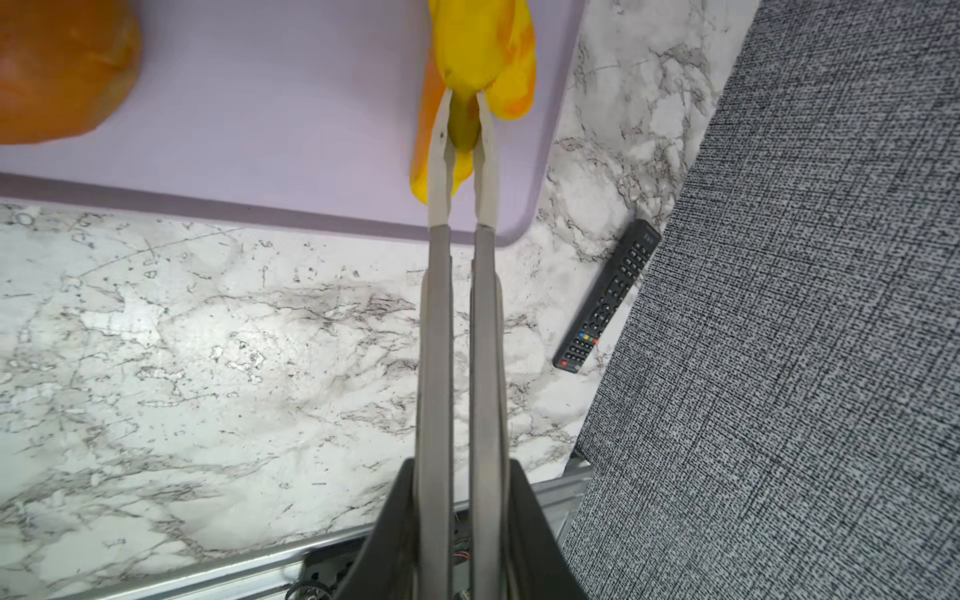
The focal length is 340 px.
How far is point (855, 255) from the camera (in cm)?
32.9
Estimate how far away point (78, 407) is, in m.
0.188
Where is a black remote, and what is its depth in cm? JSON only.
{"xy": [608, 297], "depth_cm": 36.8}
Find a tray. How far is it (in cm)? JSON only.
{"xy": [290, 129], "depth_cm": 19.1}
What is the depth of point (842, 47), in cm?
35.2
